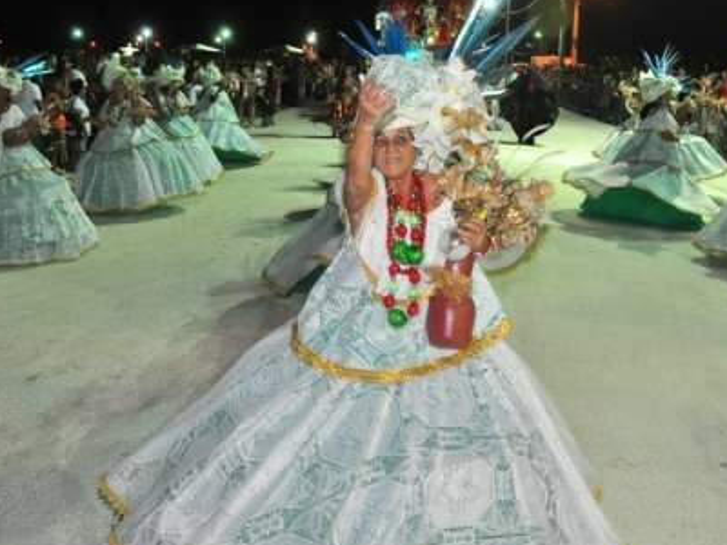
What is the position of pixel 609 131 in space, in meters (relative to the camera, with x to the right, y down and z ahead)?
(7.48, -4.28, 26.04)

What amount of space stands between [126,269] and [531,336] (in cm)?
442

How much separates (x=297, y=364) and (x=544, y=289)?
18.3 feet

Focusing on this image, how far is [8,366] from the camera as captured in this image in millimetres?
6345

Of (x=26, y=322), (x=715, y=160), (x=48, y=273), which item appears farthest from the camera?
(x=715, y=160)

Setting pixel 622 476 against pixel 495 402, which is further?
pixel 622 476

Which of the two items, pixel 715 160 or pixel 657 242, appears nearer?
pixel 657 242

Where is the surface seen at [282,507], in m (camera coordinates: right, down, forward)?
(-0.28, 0.82, 3.06)

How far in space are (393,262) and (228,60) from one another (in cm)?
2842

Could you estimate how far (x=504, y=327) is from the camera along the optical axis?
11.2ft

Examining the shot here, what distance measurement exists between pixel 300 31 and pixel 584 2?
64.1 feet

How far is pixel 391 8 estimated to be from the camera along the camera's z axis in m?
17.6

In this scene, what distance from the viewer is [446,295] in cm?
315

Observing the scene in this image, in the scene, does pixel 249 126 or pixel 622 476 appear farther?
pixel 249 126

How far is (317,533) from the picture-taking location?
2.99 meters

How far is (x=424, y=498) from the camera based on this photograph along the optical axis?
9.76 feet

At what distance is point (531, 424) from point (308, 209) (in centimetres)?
959

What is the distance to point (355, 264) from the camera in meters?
3.40

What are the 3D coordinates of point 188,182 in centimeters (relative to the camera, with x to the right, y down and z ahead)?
(-273, -141, 1366)

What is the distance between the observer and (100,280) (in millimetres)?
8713

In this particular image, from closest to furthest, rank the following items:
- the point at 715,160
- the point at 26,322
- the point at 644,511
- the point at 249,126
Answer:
the point at 644,511, the point at 26,322, the point at 715,160, the point at 249,126

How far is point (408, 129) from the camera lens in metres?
3.36

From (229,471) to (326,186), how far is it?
12.1m
